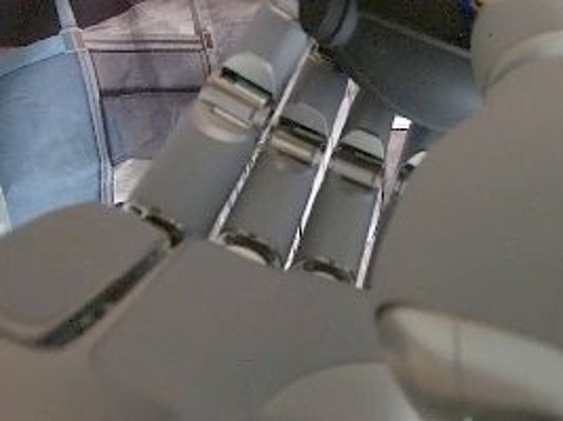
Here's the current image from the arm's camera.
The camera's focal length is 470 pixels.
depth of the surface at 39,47 The camera is 64.0 cm from the surface at 39,47.
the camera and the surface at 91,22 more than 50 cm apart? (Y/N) Y
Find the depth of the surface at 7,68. 63.7 cm.
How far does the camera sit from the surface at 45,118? About 64.9 cm from the camera.
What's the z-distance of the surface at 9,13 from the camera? Estimated at 63.8 cm.
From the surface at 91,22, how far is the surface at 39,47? That's roughly 6.9 cm.
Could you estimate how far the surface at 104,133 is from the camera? I'd estimate 67.7 cm.
